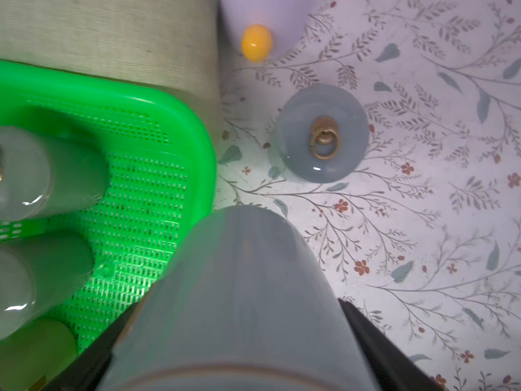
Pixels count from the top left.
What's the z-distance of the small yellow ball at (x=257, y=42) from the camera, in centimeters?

20.9 centimeters

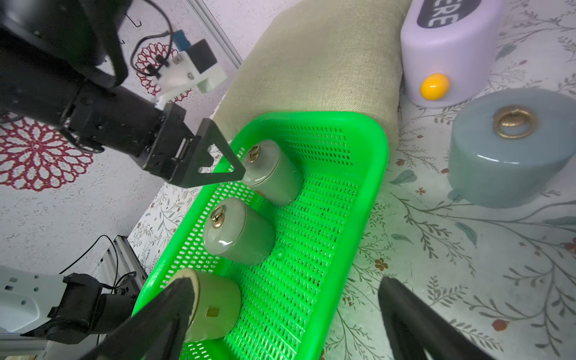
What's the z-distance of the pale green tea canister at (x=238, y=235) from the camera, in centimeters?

27.5 centimeters

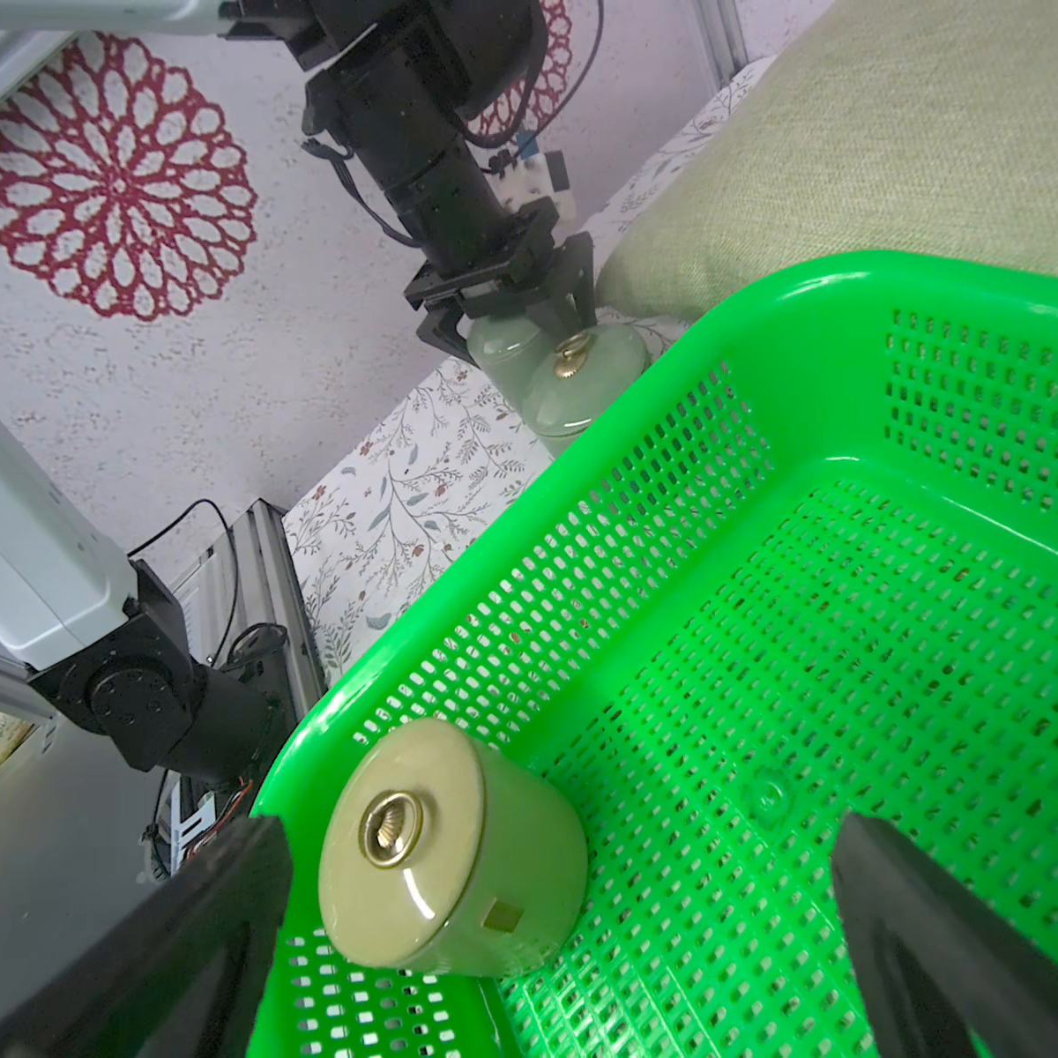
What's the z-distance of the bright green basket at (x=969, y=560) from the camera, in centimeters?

26.4 centimeters

